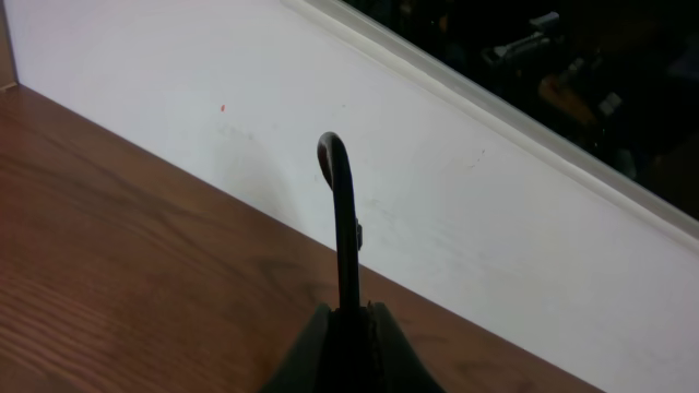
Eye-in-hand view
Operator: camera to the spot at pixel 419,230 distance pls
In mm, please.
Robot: 597 mm
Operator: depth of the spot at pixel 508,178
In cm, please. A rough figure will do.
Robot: 50 cm
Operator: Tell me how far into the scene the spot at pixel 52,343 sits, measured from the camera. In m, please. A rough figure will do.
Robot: 0.40 m
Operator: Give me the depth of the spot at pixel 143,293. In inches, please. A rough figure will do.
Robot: 19 in
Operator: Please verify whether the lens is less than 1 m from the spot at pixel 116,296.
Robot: Yes
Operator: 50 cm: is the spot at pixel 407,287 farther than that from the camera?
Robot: Yes
